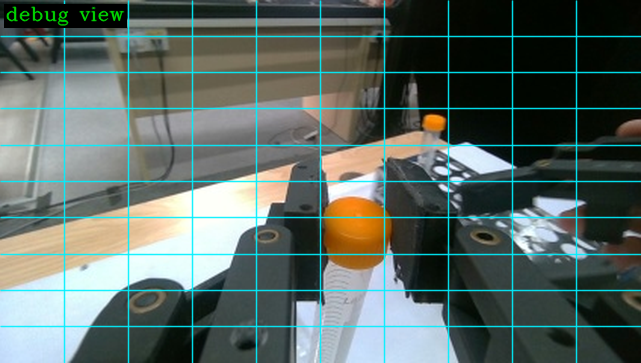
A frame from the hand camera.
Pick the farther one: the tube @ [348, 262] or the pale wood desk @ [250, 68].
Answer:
the pale wood desk
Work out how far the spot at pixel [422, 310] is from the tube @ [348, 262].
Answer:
25 cm
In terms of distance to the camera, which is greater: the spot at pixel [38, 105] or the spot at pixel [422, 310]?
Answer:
the spot at pixel [38, 105]
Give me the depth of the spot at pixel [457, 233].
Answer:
7 cm
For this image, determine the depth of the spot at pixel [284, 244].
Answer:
7 cm
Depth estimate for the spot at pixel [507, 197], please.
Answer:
18 cm
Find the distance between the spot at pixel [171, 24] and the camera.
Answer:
125 cm
